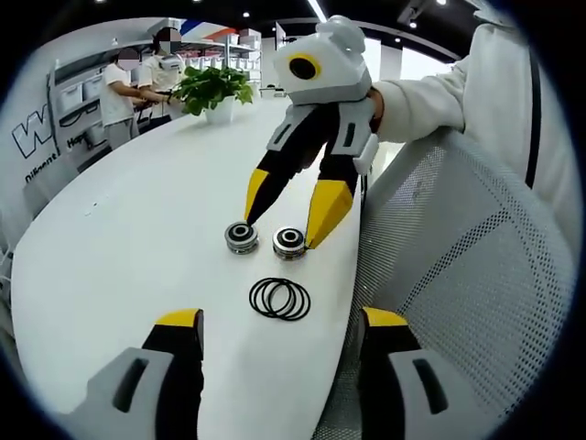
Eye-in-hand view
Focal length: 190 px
<question>If you measured straight from pixel column 276, row 214 to pixel column 276, row 342 with a ruler, what would you get in centimeters?</question>
<answer>My estimate is 18.4 cm.</answer>
<question>how far away is pixel column 299, row 357 from the camera in this shot
Measure in centimeters.</question>
<answer>I'd say 14.5 cm.</answer>
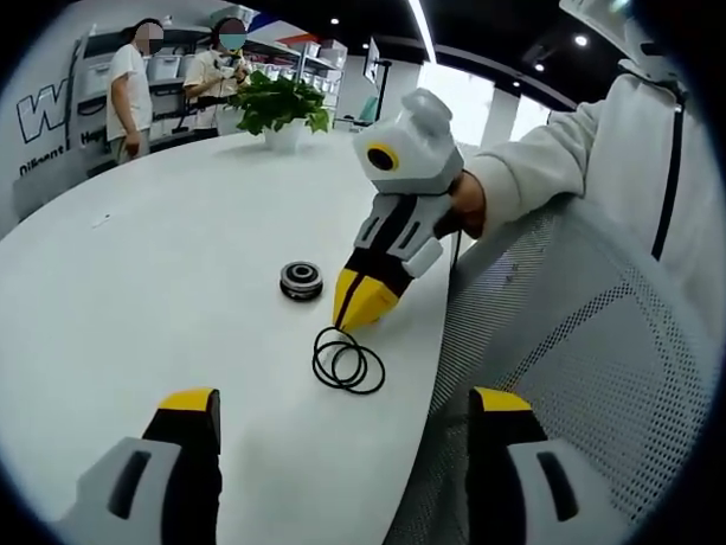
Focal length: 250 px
<question>If you measured straight from pixel column 175, row 170 to pixel column 232, row 478 with a ruler, what would you get in centimeters?</question>
<answer>My estimate is 75.9 cm.</answer>
<question>how far away is pixel column 175, row 170 from the camera in this shot
Measure in centimeters.</question>
<answer>I'd say 52.9 cm.</answer>
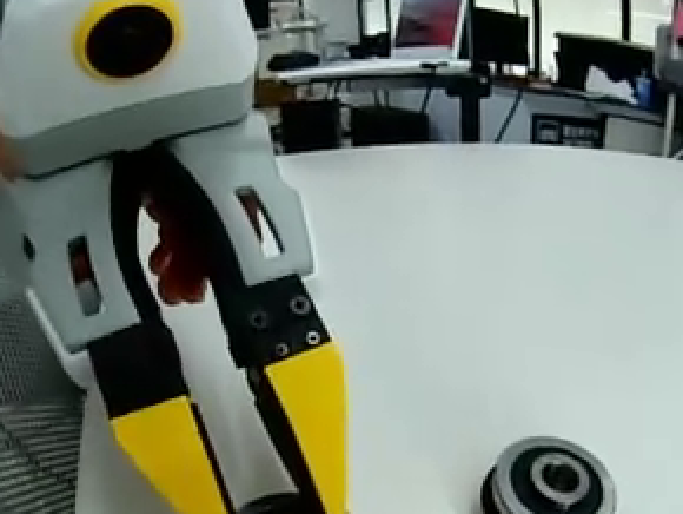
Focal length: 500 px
<question>If you measured straight from pixel column 50, row 310 to pixel column 533, row 5 with a ruler, what would you get in centimeters?</question>
<answer>My estimate is 399.9 cm.</answer>
<question>how far away is pixel column 50, row 310 from the camera in this shot
Measure in centimeters.</question>
<answer>I'd say 11.5 cm.</answer>
